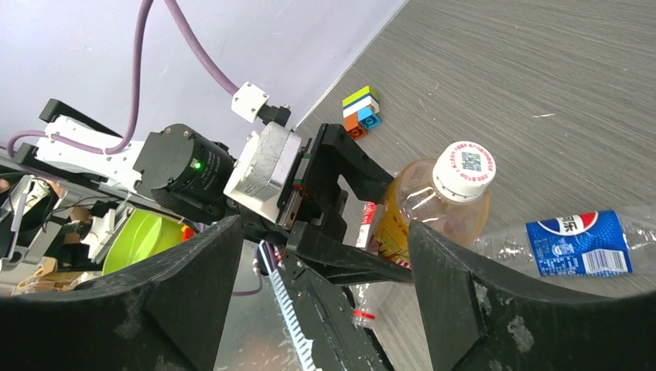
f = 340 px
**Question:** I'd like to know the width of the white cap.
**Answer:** About 2.9 centimetres.

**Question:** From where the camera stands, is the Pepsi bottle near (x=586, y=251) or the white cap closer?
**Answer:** The white cap.

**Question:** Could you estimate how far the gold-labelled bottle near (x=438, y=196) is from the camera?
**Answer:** About 20.1 centimetres.

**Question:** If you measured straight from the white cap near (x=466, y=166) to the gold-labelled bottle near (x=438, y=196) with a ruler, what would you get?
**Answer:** About 2.7 centimetres.

